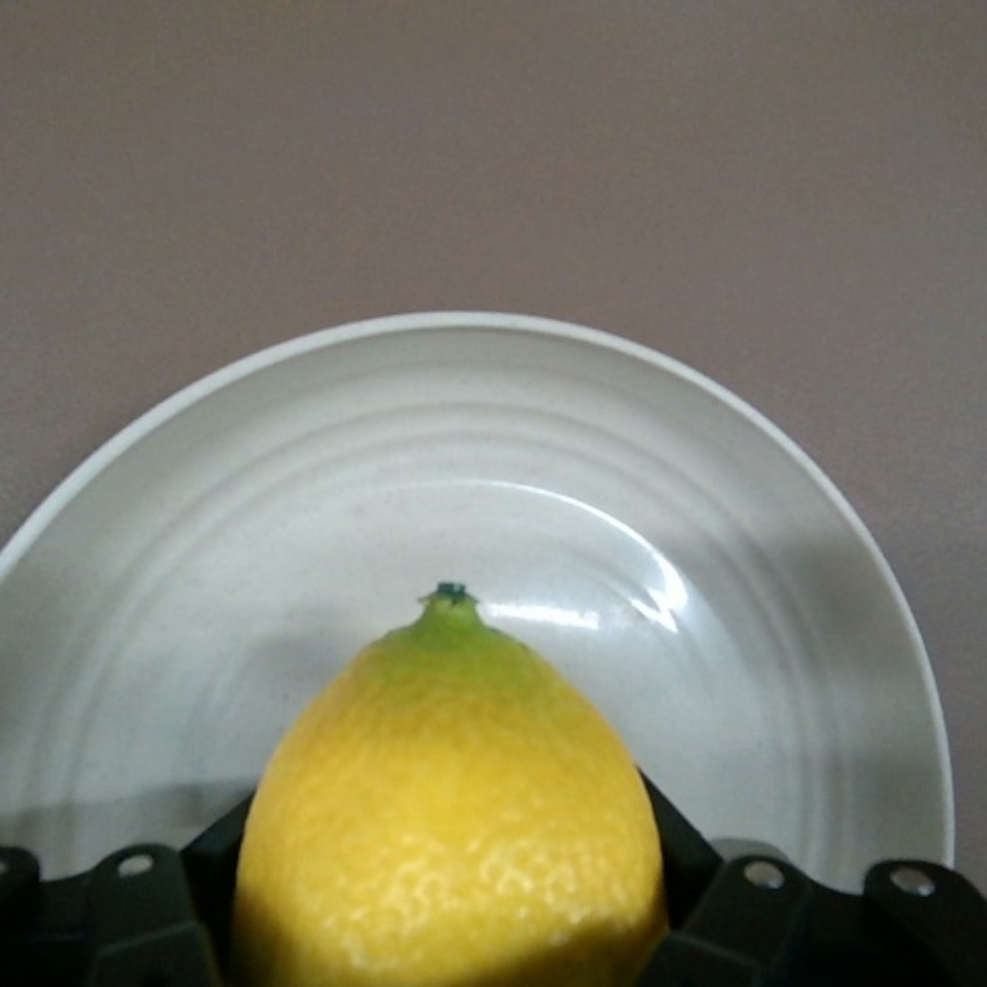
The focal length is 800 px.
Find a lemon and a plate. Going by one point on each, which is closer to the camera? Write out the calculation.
Lemon: at (451, 823), depth ≈ 9.7 cm
Plate: at (632, 523), depth ≈ 17.3 cm
Comparison: 9.7 < 17.3
Closer to the camera: lemon
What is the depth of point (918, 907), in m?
0.102
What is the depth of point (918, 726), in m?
0.168
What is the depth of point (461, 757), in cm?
10.2
